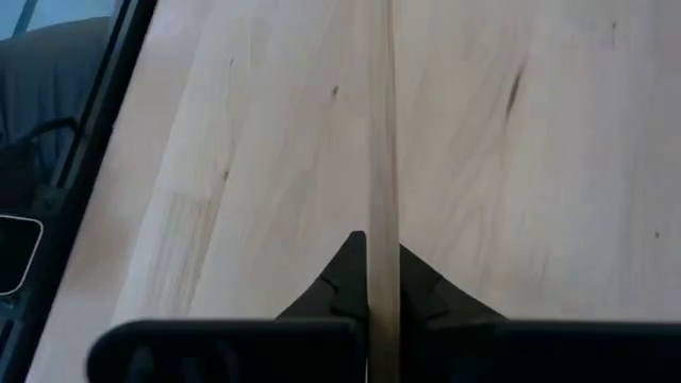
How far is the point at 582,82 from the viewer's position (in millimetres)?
155

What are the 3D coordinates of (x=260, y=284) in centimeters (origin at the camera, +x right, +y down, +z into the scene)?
(-4.0, 4.7, 17.3)

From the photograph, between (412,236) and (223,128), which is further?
(223,128)

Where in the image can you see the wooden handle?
[380, 217]

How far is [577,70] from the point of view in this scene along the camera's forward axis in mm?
157

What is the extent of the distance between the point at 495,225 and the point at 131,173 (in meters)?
0.20

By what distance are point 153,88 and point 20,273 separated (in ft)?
0.42

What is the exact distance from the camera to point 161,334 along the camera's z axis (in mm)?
35

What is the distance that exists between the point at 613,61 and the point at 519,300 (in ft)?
0.38

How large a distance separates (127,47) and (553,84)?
254 millimetres

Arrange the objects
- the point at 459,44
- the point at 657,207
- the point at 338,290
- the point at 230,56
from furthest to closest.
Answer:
the point at 230,56, the point at 459,44, the point at 657,207, the point at 338,290

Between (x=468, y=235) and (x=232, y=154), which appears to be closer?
(x=468, y=235)

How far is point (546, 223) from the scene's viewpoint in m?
0.15

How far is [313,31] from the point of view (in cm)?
19.6

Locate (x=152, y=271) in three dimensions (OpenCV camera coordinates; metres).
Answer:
(-0.103, 0.045, 0.189)

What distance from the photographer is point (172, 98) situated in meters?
0.21

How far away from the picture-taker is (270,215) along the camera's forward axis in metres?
0.18

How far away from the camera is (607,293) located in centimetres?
13.7
